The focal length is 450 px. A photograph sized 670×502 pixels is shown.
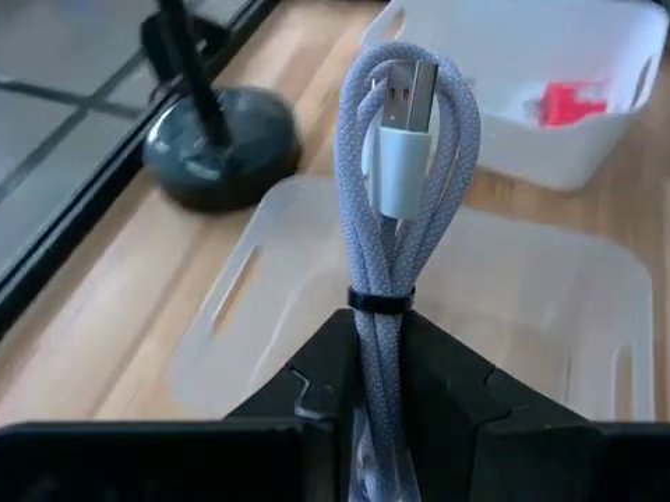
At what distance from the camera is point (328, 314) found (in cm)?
30.3

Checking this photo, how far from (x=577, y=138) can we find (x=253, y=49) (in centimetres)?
35.9

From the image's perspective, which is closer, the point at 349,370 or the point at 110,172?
the point at 349,370

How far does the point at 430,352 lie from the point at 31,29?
3085 mm

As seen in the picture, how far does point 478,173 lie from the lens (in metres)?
0.364

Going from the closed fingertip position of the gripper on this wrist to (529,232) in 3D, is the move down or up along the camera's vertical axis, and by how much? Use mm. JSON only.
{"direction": "up", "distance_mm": 34}

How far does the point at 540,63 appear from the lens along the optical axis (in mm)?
394

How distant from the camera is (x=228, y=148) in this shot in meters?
0.366

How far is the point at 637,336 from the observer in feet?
0.893

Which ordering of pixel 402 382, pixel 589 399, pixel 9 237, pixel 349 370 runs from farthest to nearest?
pixel 9 237
pixel 589 399
pixel 402 382
pixel 349 370

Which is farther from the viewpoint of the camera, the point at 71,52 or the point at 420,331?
the point at 71,52

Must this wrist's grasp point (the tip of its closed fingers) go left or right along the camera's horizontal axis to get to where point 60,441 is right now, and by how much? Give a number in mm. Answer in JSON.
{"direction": "left", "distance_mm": 33}

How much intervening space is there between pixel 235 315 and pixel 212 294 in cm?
2.1

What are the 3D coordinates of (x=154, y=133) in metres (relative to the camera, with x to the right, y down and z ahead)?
(-0.153, -0.100, 0.386)

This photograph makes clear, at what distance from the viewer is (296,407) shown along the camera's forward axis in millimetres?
61

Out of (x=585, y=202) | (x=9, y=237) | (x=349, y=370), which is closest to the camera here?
(x=349, y=370)

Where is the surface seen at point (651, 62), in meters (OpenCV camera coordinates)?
(0.212, -0.127, 0.298)

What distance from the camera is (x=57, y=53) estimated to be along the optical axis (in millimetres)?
2245

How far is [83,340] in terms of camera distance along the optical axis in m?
0.309

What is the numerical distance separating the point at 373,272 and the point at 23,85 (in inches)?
102.39

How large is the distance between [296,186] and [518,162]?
0.178 meters

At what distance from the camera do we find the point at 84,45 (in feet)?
7.441

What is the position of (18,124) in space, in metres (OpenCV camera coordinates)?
(-1.342, -0.536, 1.930)

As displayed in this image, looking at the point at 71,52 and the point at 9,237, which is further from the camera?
the point at 71,52

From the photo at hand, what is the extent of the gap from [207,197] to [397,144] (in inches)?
11.18

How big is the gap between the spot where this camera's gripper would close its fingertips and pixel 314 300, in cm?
20.3

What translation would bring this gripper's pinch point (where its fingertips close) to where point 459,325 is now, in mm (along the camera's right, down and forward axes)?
(68, 28, 179)
